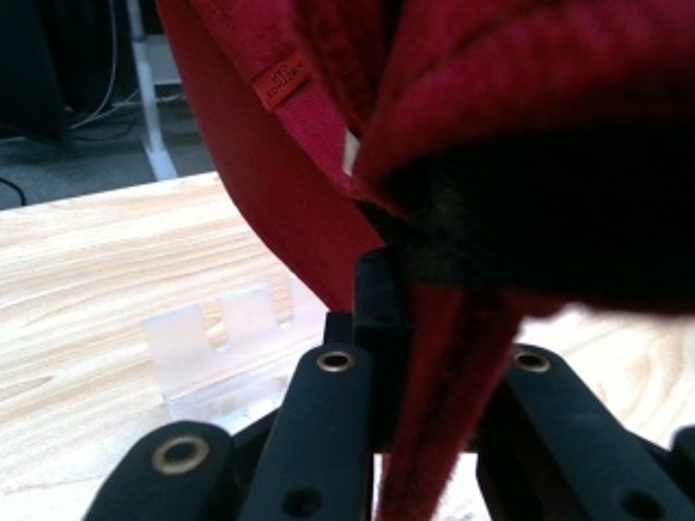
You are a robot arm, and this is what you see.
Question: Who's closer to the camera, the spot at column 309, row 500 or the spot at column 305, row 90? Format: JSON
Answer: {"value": "spot at column 309, row 500"}

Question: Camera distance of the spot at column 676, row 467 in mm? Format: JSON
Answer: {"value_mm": 57}

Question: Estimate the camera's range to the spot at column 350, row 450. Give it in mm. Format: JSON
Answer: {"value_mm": 57}

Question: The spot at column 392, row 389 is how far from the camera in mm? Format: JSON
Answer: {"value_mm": 81}

